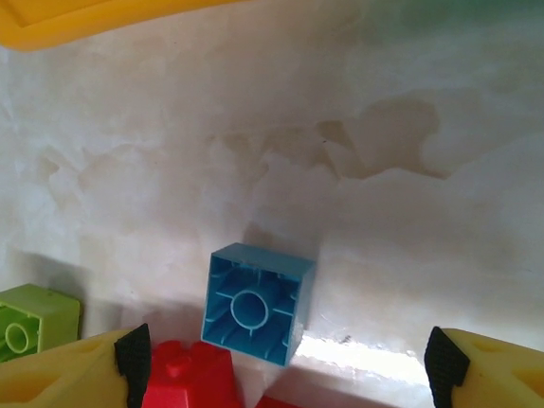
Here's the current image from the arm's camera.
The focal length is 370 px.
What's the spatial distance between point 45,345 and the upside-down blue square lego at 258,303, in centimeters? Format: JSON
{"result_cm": 9.6}

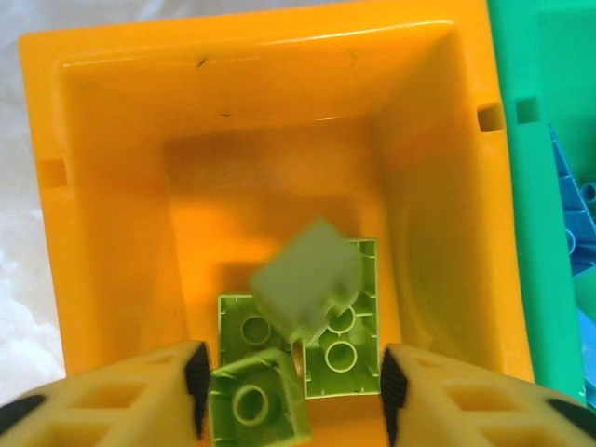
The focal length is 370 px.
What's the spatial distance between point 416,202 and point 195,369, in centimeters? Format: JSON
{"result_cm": 10.3}

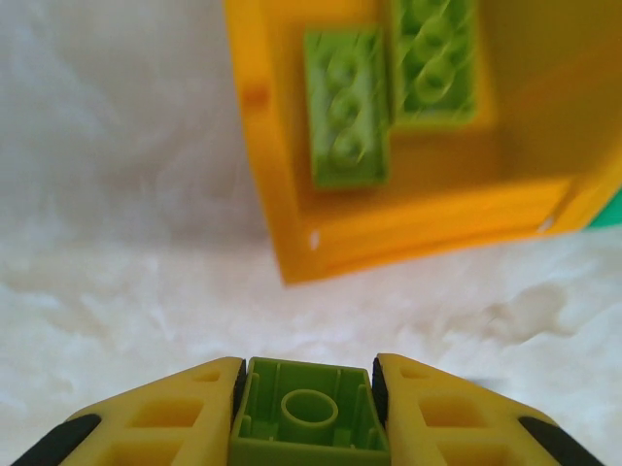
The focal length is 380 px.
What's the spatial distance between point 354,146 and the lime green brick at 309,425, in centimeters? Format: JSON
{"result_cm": 10.9}

